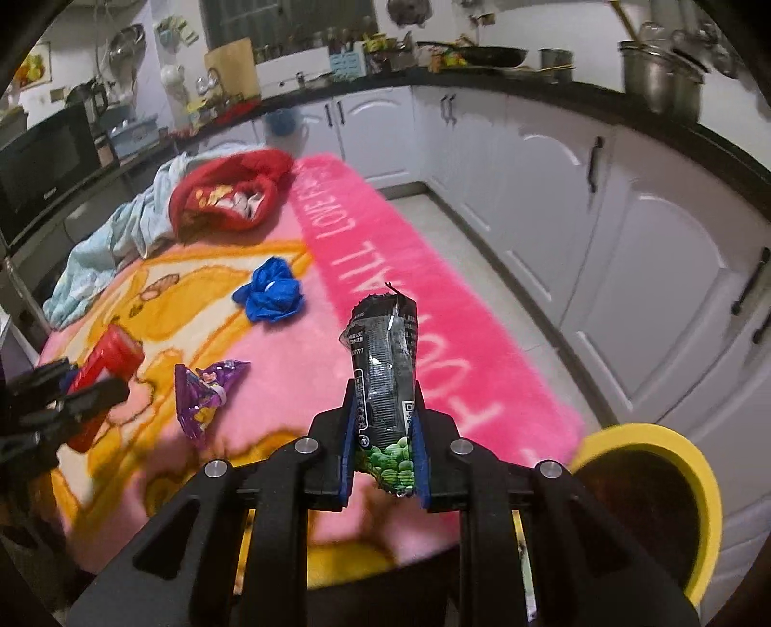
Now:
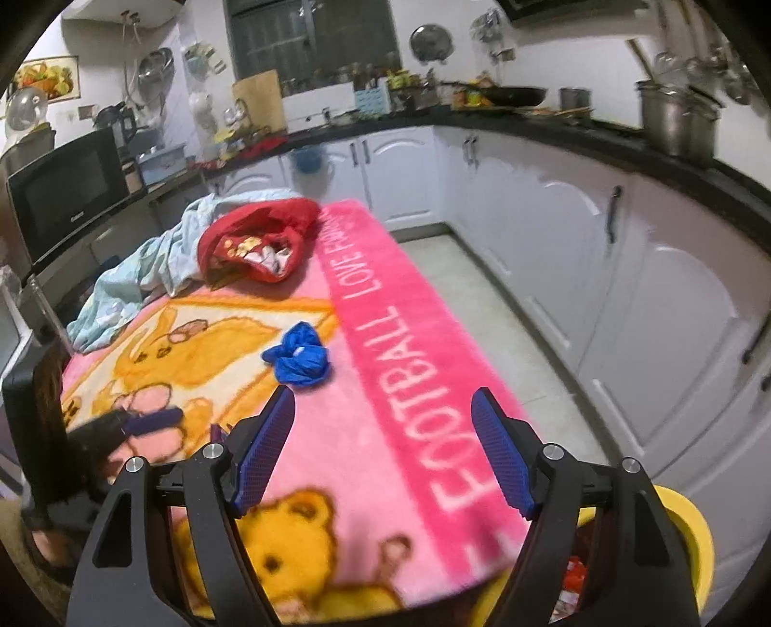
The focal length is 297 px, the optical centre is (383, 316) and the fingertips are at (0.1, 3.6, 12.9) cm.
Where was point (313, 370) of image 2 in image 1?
[285, 303]
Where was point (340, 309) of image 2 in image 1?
[314, 248]
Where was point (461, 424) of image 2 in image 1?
[447, 351]
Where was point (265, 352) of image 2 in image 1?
[235, 293]
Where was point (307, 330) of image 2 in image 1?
[278, 265]
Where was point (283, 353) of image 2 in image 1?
[253, 290]
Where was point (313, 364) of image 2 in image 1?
[285, 296]
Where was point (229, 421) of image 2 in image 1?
[198, 366]
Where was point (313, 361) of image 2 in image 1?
[285, 292]
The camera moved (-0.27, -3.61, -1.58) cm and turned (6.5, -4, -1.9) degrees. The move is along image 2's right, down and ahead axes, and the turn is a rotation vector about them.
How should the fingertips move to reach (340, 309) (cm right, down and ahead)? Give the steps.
Match in image 1: (314, 248)
Lens distortion: too large to triangulate
Depth by eye ≈ 37.4 cm
Right of the camera = (x − centre x) × depth ÷ focal length = (340 − 383) × 37.4 ÷ 297 = -5.4 cm
Down from the camera = (y − centre y) × depth ÷ focal length = (309 − 316) × 37.4 ÷ 297 = -0.9 cm
Offset = (right, down, depth) − fingertips = (-5.4, -0.9, 37.4) − (0.1, 3.6, 12.9) = (-5.5, -4.5, 24.5) cm
Would the fingertips close on that exact spot? no
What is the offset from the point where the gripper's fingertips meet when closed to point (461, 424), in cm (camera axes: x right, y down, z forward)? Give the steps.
Match in image 1: (447, 351)
Lens distortion: too large to triangulate
Depth by eye ≈ 22.9 cm
Right of the camera ≈ 6.5 cm
Down from the camera ≈ 9.0 cm
Offset = (right, down, depth) − fingertips = (6.5, 9.0, 22.9) − (0.1, 3.6, 12.9) = (6.4, 5.4, 10.0) cm
Would the fingertips close on that exact spot? no
